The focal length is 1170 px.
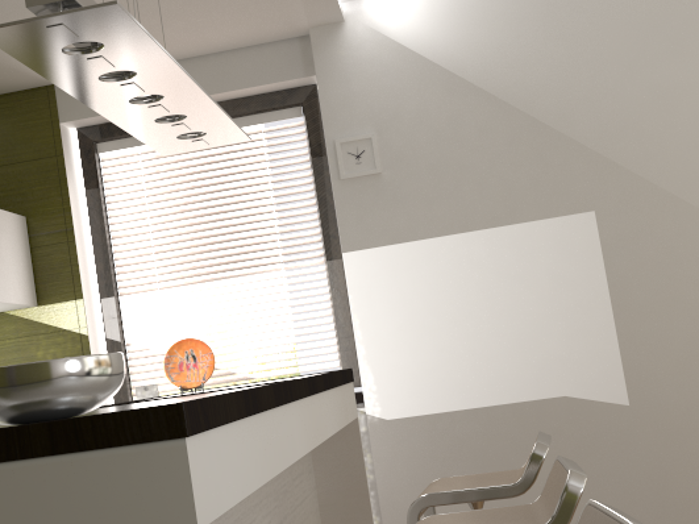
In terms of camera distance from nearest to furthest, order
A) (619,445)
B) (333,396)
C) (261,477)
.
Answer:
(261,477) → (333,396) → (619,445)

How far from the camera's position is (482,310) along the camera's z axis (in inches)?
203

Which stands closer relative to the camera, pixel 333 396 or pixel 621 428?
pixel 333 396

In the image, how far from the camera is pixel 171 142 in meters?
3.97

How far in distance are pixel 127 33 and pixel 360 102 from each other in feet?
8.60

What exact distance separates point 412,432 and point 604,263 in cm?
109

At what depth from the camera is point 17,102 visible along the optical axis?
5518 millimetres

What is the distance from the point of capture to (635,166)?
5.13m

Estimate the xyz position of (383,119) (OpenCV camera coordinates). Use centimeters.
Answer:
(15, -63, 524)

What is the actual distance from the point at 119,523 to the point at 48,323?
151 inches

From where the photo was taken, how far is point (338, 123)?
17.3 ft

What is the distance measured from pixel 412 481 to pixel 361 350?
2.01ft

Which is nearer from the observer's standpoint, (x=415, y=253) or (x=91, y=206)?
(x=415, y=253)

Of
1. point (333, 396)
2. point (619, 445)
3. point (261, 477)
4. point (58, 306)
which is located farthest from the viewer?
point (58, 306)

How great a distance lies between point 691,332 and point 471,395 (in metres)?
0.95

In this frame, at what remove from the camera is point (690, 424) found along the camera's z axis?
5034mm

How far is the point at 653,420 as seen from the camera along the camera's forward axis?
5047mm

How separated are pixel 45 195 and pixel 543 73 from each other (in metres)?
2.35

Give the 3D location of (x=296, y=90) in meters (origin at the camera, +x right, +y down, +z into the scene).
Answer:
(-0.25, -0.81, 5.56)

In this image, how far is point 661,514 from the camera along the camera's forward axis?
5.02 m

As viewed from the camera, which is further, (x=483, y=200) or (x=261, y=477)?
(x=483, y=200)

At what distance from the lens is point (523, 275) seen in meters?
5.14

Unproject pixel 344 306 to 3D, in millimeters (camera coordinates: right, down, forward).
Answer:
(-27, 207, 5465)
